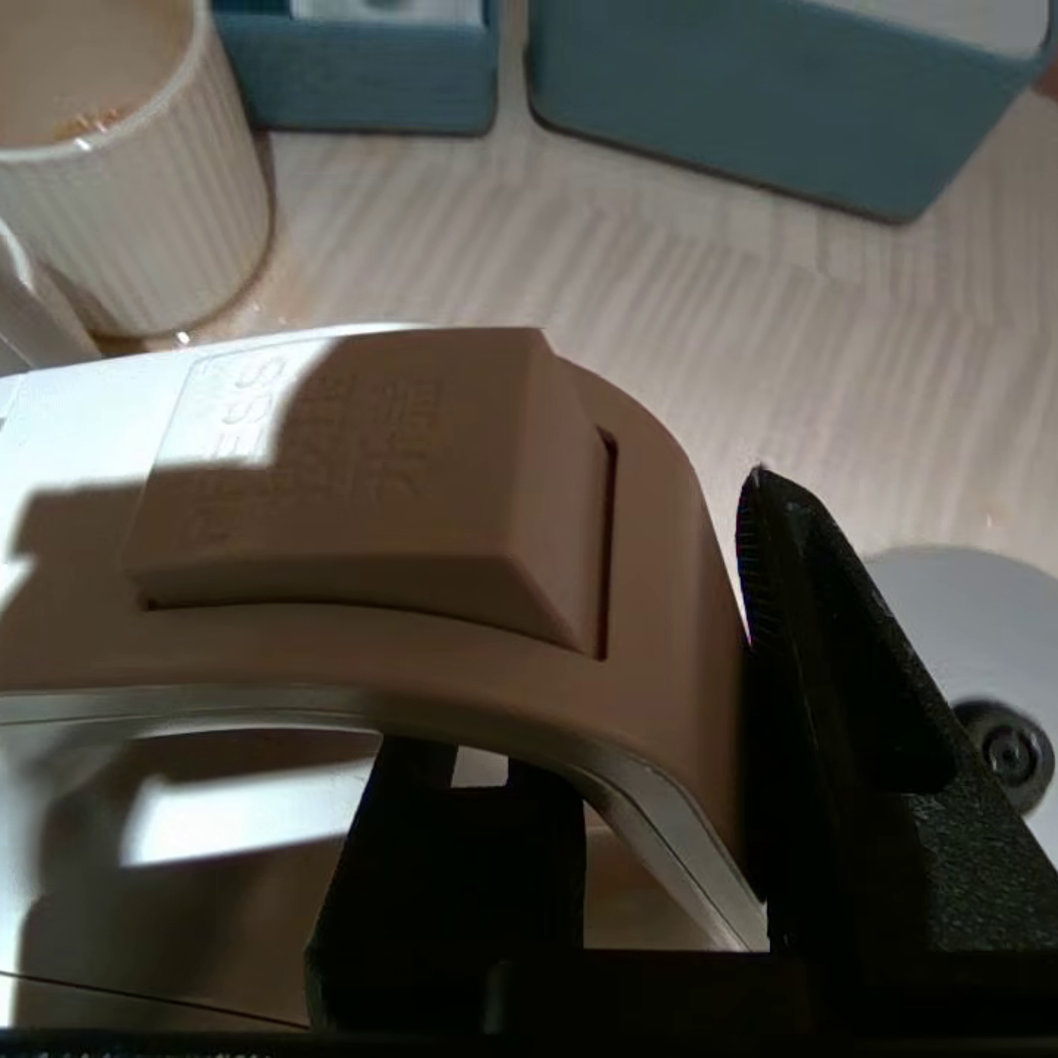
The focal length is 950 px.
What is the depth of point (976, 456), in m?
0.338
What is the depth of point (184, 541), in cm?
7.2
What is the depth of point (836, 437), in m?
0.334
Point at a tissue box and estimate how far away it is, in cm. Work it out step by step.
Pixel: (789, 93)
Edges: (534, 110), (1004, 110)
Apparent size = 1004 − 534 = 470 px
True size ≈ 16.4 cm
Distance from the camera = focal length × true size ÷ apparent size = 950 × 16.4 ÷ 470 = 33.1 cm
